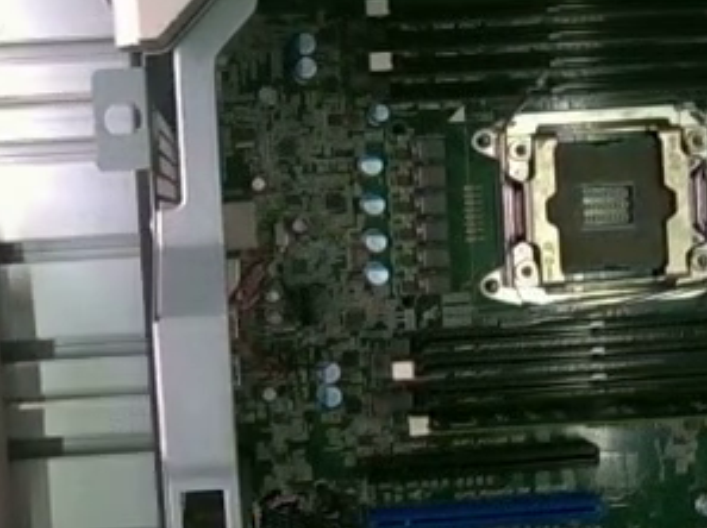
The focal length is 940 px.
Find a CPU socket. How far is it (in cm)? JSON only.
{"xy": [608, 200], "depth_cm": 36.0}
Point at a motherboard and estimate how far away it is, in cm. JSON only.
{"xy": [591, 248], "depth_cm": 36.0}
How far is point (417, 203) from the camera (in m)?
0.357
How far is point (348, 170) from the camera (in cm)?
35.8
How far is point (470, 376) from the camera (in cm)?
36.0
